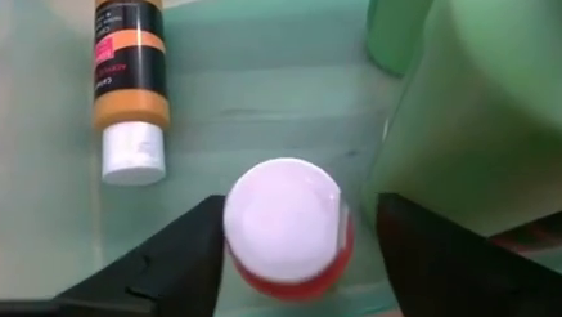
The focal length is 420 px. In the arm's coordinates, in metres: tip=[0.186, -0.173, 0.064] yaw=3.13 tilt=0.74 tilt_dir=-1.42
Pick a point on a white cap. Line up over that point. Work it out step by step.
White cap: at (134, 168)
Where the gripper would land: (309, 207)
Gap right in the image: about -0.077 m
Gap up in the image: about 0.029 m
Image right, in the arm's axes = (cos(yaw), sin(yaw)) = (cos(3.13), sin(3.13)) = (-1.000, 0.012)
Image up, in the arm's axes = (-sin(yaw), cos(yaw)) = (-0.012, -1.000)
Move = gap right * image right + gap up * image up = -0.077 * (-1.000, 0.012) + 0.029 * (-0.012, -1.000) = (0.077, -0.030) m
New position = tip + move = (0.186, -0.173) + (0.077, -0.030) = (0.263, -0.203) m
Length of the move = sqrt(0.077^2 + (-0.030)^2) = 0.083 m
Already lined up (within 0.02 m)? 0.083 >= 0.02, so no
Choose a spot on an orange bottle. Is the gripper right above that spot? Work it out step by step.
Orange bottle: at (130, 110)
Where the gripper would land: (309, 207)
Gap right in the image: about -0.079 m
Gap up in the image: about 0.053 m
Image right, in the arm's axes = (cos(yaw), sin(yaw)) = (cos(3.13), sin(3.13)) = (-1.000, 0.012)
Image up, in the arm's axes = (-sin(yaw), cos(yaw)) = (-0.012, -1.000)
Move = gap right * image right + gap up * image up = -0.079 * (-1.000, 0.012) + 0.053 * (-0.012, -1.000) = (0.078, -0.054) m
New position = tip + move = (0.186, -0.173) + (0.078, -0.054) = (0.264, -0.227) m
Length of the move = sqrt(0.078^2 + (-0.054)^2) = 0.095 m
Lined up (within 0.02 m)? 0.095 >= 0.02, so no
